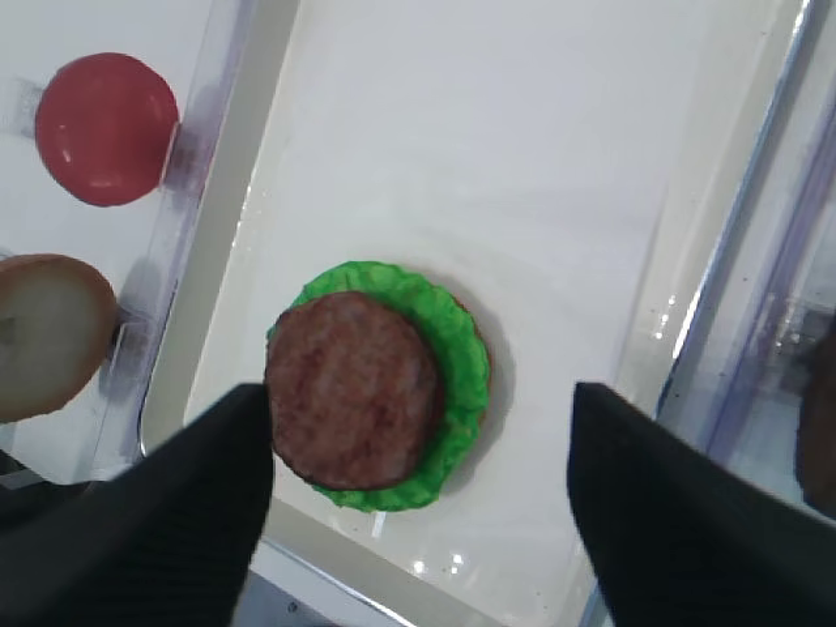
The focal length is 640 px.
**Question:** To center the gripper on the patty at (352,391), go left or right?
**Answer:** left

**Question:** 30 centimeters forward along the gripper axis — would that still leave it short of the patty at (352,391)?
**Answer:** Nope.

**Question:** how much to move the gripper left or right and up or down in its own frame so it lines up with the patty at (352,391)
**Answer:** Left by 3.0 centimeters; down by 7.6 centimeters.

